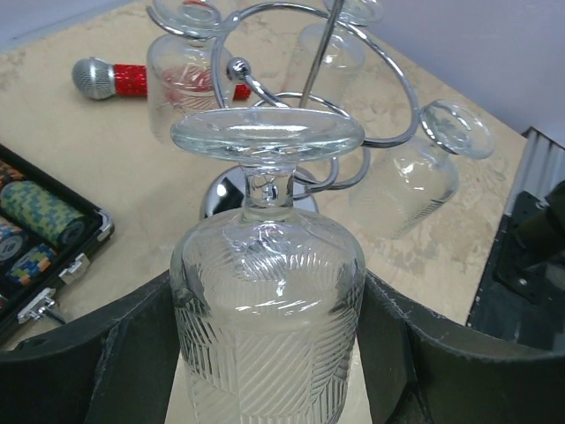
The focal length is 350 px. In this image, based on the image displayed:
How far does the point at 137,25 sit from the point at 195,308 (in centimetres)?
59.7

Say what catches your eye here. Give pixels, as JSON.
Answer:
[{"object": "glass", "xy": [267, 291]}]

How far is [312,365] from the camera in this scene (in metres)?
0.107

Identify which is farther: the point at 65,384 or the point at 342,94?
the point at 342,94

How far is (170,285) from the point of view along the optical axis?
4.49 inches

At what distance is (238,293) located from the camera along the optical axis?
97 mm

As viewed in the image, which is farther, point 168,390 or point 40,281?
point 40,281

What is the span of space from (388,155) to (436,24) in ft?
1.774

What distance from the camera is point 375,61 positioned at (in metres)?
0.670

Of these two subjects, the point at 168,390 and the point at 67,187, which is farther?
the point at 67,187

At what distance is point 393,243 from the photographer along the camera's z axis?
1.539 ft

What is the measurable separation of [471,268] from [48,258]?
51.1 centimetres

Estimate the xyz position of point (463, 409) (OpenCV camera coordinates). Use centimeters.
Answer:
(2.9, 3.2, 5.6)

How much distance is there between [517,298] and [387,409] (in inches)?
19.09

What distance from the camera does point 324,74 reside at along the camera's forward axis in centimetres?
31.9

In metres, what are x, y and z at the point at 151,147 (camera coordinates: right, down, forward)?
(-0.177, -0.086, 0.442)

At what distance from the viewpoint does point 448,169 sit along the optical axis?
0.271 meters

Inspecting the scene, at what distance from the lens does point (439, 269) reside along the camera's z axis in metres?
0.467
